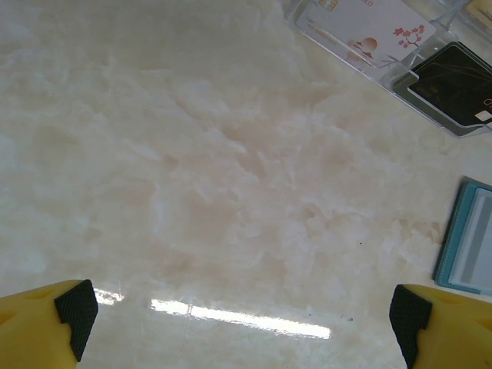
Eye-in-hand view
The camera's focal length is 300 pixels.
Say right or left: which way should the card holder at pixel (393,74) move to be centred horizontally in this photo?

left

In this frame, does nudging the white card at pixel (383,30) right put more distance between it and the gripper? (Y/N)

Y

